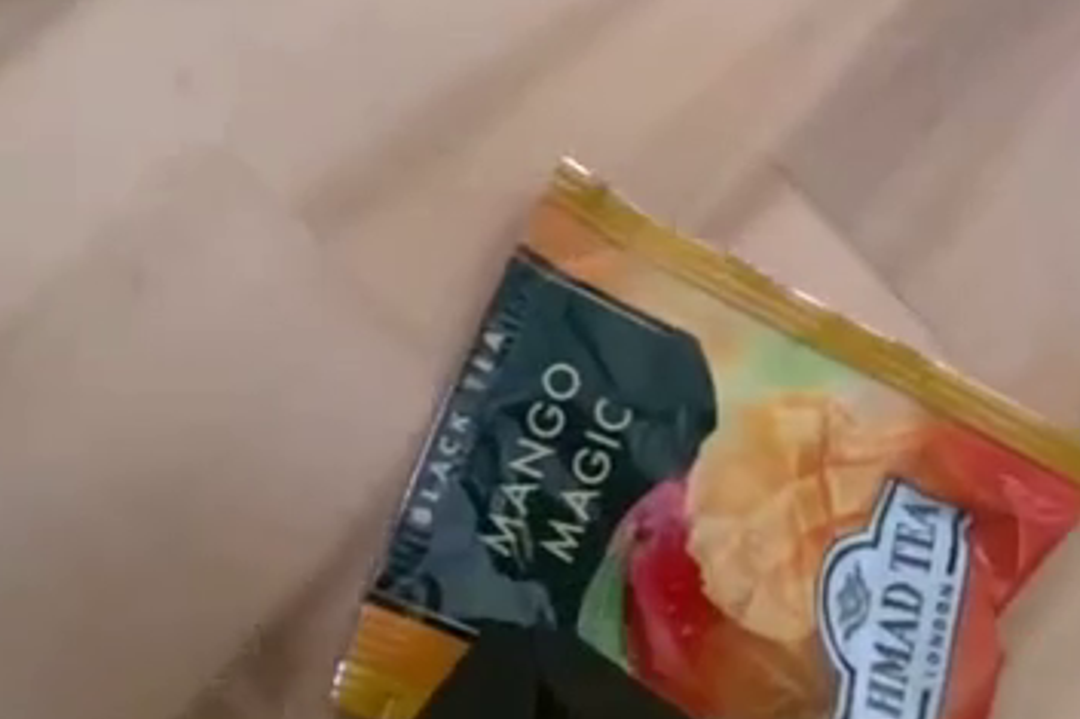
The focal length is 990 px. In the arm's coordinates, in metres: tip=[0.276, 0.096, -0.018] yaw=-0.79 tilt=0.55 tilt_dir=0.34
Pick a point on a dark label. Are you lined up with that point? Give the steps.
Dark label: at (567, 454)
Going straight down, the gripper lands at: (530, 677)
Offset right in the image ~ 0.000 m
Offset up in the image ~ 0.023 m
Image right, in the arm's axes = (cos(yaw), sin(yaw)) = (cos(-0.79), sin(-0.79)) = (0.704, -0.710)
Image up, in the arm's axes = (-sin(yaw), cos(yaw)) = (0.710, 0.704)
Move = offset right * image right + offset up * image up = 0.000 * (0.704, -0.710) + 0.023 * (0.710, 0.704) = (0.016, 0.016) m
Goal = tip + move = (0.276, 0.096) + (0.016, 0.016) = (0.292, 0.112) m
Distance to move = sqrt(0.016**2 + 0.016**2) = 0.023 m
Lined up (within 0.02 m)? 0.023 >= 0.02, so no
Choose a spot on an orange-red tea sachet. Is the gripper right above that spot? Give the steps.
Orange-red tea sachet: at (769, 524)
Going straight down, the gripper lands at: (530, 677)
Offset right in the image ~ 0.023 m
Offset up in the image ~ 0.016 m
Image right, in the arm's axes = (cos(yaw), sin(yaw)) = (cos(-0.79), sin(-0.79)) = (0.704, -0.710)
Image up, in the arm's axes = (-sin(yaw), cos(yaw)) = (0.710, 0.704)
Move = offset right * image right + offset up * image up = 0.023 * (0.704, -0.710) + 0.016 * (0.710, 0.704) = (0.028, -0.005) m
Goal = tip + move = (0.276, 0.096) + (0.028, -0.005) = (0.304, 0.091) m
Distance to move = sqrt(0.028**2 + (-0.005)**2) = 0.028 m
Lined up (within 0.02 m)? 0.028 >= 0.02, so no
